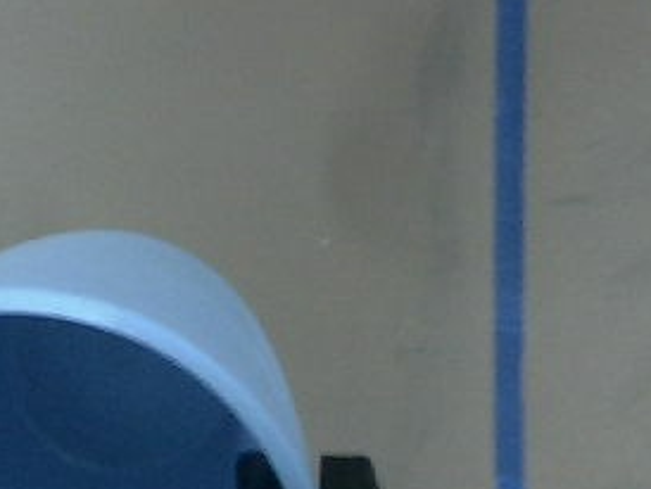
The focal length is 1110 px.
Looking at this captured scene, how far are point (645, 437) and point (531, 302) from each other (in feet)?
0.192

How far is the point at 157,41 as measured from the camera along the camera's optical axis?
14.23 inches

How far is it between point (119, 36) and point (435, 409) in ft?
0.537

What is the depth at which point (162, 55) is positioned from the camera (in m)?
0.362

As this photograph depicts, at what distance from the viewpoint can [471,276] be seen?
37.5cm

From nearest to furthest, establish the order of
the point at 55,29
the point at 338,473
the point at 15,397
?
the point at 338,473 → the point at 15,397 → the point at 55,29

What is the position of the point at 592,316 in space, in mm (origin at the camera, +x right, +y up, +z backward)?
(87, -23, -378)

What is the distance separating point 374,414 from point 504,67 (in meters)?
0.124

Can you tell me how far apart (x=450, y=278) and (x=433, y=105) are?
5.8 cm

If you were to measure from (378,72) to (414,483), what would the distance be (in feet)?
0.454

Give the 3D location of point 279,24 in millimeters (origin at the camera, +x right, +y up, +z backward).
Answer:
(-15, 73, -361)

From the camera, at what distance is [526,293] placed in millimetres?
377

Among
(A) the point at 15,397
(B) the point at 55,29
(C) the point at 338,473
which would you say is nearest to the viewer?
(C) the point at 338,473

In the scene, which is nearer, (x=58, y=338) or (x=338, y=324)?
(x=58, y=338)

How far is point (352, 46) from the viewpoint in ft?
1.190

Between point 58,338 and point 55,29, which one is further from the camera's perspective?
point 55,29

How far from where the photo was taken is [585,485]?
38.7cm

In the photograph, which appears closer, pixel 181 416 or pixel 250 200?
pixel 181 416

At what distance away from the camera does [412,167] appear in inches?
14.55

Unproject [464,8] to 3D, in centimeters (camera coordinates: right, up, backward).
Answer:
(4.6, 7.7, -36.2)

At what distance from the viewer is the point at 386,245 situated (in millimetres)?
373

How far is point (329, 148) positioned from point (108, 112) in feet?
0.247

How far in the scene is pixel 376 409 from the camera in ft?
1.253
